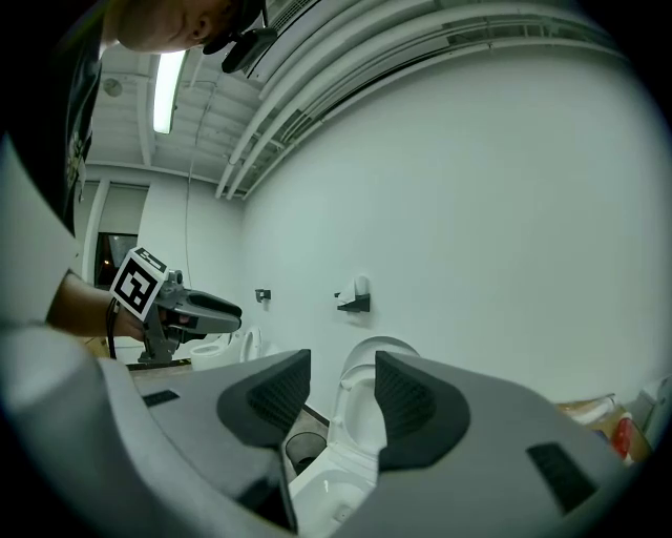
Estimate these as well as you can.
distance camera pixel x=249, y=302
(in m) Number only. 2.006
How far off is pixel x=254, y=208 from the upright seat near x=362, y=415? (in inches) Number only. 97.7
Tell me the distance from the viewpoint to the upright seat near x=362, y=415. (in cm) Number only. 53.1
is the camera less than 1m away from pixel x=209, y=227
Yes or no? No
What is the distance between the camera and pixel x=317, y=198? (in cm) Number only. 111.8
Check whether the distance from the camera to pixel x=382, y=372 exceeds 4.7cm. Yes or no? Yes
